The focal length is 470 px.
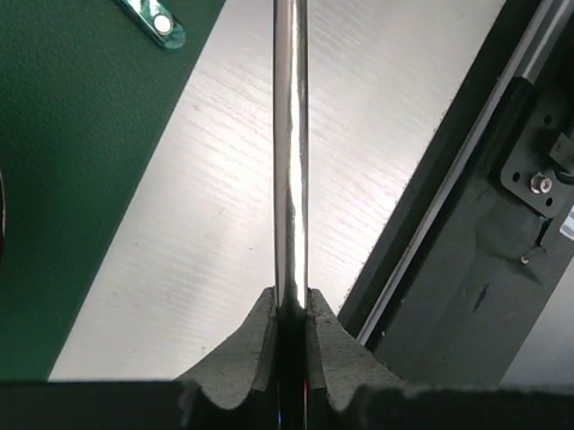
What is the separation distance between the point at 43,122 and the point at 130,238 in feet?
0.201

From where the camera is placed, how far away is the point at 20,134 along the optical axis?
0.193 m

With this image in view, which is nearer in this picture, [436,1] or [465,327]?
[436,1]

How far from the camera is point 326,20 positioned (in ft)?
0.763

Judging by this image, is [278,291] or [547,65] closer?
[278,291]

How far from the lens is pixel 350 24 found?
238 mm

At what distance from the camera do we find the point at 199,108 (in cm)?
22.0

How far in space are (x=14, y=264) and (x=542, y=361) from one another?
1.254ft

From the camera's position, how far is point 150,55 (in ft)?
0.672

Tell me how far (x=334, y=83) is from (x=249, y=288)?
11.6 cm

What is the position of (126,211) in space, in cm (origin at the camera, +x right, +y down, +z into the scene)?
(-7.4, -0.1, 21.8)

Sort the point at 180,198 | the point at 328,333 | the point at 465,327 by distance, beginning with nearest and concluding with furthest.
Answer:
the point at 328,333, the point at 180,198, the point at 465,327

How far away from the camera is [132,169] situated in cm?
21.4

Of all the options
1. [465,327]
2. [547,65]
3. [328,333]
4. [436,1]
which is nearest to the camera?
[328,333]

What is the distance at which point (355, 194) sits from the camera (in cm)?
26.6

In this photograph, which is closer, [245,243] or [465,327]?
[245,243]

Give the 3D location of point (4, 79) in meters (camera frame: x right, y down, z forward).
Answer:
(-0.109, -0.052, 0.186)

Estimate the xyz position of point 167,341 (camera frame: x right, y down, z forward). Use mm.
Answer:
(-63, 66, 243)

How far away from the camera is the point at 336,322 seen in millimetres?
110

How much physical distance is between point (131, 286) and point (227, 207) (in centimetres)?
6.0

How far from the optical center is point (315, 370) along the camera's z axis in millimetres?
82

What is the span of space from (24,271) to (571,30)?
0.326 meters

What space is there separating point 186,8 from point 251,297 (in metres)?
0.144
